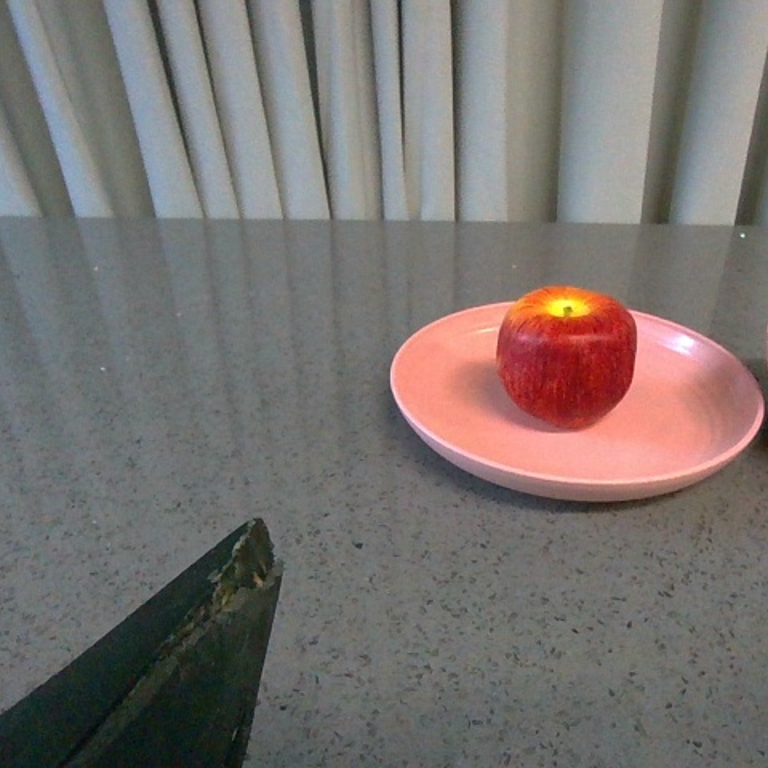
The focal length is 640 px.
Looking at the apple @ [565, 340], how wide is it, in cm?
6.7
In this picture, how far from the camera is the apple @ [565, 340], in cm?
29.9
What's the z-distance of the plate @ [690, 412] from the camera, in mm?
350
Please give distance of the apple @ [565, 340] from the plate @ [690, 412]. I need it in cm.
9.8
